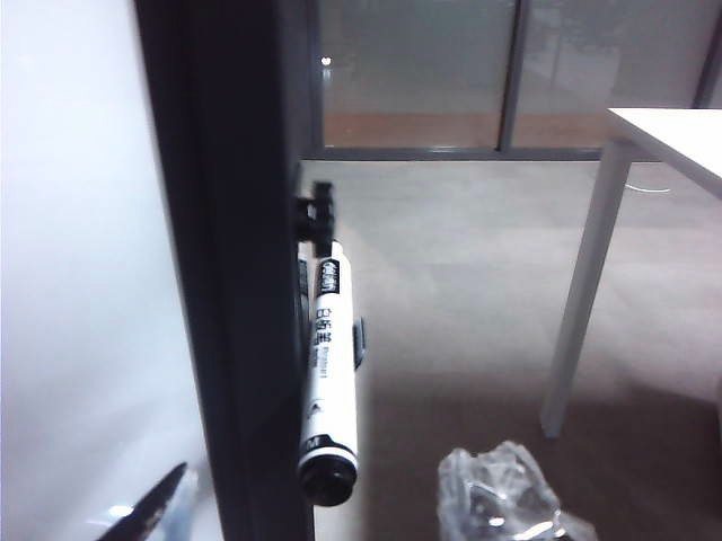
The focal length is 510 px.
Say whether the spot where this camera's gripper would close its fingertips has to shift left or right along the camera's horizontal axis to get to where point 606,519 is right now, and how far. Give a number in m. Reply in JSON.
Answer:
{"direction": "right", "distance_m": 0.489}

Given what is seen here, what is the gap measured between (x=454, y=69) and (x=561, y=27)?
21.64 inches

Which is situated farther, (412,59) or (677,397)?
(412,59)

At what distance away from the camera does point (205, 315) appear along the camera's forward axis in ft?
0.52

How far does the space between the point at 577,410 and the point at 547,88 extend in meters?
1.98

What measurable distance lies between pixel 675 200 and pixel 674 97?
67.0 cm

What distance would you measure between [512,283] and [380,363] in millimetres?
634

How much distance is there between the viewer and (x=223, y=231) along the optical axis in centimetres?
13.9

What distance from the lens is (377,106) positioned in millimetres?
2749

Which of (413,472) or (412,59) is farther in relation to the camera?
(412,59)

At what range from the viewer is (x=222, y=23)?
11.4 cm

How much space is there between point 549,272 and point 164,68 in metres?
1.88

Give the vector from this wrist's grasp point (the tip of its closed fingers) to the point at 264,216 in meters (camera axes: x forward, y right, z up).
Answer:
(0.041, -0.018, 0.051)

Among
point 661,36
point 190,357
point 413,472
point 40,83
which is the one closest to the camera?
point 40,83

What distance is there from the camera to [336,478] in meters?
0.13

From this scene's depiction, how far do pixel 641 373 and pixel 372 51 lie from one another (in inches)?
77.71

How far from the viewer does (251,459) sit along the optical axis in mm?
187

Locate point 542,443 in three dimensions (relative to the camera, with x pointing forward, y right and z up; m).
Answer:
(1.195, 0.405, -0.405)

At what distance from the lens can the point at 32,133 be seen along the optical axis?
14.2 centimetres

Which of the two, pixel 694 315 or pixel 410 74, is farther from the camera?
pixel 410 74

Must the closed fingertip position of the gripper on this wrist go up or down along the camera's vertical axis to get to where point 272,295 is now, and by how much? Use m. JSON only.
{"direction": "up", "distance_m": 0.029}

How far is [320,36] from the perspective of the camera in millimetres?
2569

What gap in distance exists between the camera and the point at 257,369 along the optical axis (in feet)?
0.54

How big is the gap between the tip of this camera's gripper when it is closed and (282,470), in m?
0.10

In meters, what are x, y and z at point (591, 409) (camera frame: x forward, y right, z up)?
(1.282, 0.557, -0.350)

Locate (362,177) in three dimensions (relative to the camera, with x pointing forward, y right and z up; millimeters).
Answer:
(2693, -25, 481)

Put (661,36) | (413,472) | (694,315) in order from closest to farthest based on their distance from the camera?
1. (413,472)
2. (694,315)
3. (661,36)
